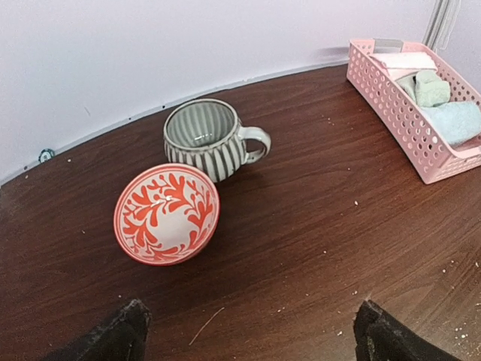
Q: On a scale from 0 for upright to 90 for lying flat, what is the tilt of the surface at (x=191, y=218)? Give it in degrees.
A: 74
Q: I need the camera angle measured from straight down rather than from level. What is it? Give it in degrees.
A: 34
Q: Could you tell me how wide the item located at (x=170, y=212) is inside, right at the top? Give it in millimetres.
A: 106
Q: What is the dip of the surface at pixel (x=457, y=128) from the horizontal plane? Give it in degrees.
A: 42
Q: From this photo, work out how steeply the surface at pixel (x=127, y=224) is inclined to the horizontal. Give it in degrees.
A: 68
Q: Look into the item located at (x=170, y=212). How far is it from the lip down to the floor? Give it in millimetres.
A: 45
